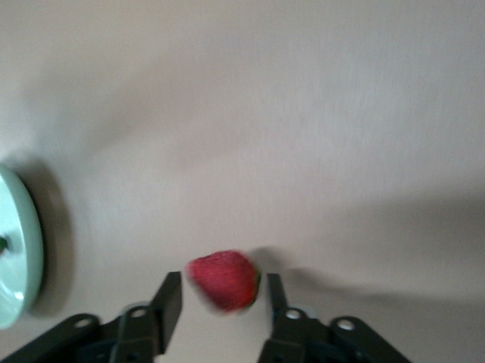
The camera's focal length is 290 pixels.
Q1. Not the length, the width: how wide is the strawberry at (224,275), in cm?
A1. It's about 3.1 cm across.

